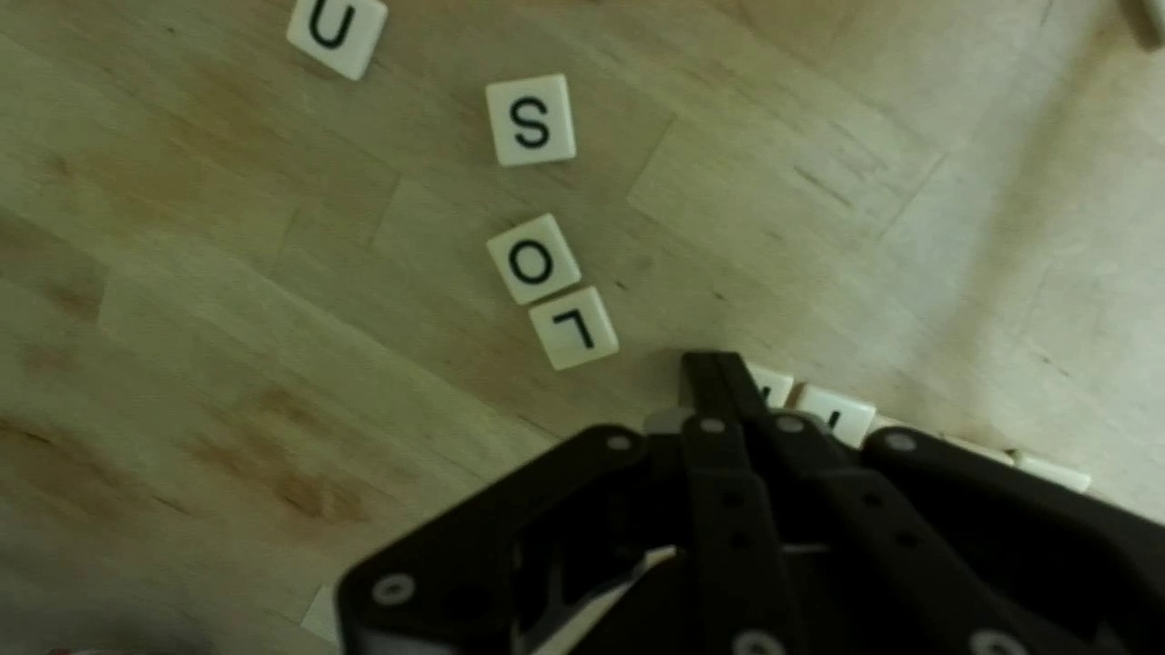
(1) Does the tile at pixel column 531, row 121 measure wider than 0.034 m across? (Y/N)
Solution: N
